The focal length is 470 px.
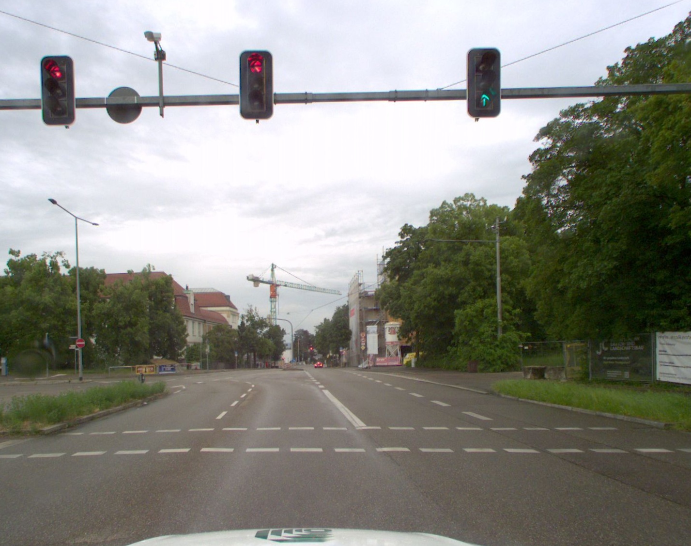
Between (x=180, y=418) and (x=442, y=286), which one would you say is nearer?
(x=180, y=418)

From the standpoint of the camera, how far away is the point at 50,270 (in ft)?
159

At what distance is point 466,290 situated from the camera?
126 feet

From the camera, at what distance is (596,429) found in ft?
31.9

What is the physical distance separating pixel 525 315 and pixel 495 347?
918cm

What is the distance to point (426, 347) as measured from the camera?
47962 mm

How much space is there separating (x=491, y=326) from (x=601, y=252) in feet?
59.1

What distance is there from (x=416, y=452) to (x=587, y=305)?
50.6 feet

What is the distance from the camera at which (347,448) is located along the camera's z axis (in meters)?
7.21

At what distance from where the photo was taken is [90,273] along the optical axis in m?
55.3

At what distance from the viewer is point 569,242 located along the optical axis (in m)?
20.2

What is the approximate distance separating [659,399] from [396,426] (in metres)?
6.45

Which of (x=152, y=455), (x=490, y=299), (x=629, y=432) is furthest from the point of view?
(x=490, y=299)

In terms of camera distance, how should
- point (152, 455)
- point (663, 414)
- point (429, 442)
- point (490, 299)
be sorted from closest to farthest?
point (152, 455), point (429, 442), point (663, 414), point (490, 299)

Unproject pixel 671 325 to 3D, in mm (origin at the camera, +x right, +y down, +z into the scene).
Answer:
(10776, 1864, 17175)

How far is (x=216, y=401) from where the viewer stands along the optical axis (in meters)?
15.1

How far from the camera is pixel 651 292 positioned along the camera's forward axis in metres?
17.6

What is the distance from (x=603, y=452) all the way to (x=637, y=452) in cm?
51

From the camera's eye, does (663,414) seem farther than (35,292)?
No

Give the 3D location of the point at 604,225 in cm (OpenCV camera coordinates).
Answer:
(787, -131, 1610)

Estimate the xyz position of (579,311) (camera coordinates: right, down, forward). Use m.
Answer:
(9.07, 1.63, 19.83)

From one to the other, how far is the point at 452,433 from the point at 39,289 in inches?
2038

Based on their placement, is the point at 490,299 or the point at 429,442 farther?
the point at 490,299
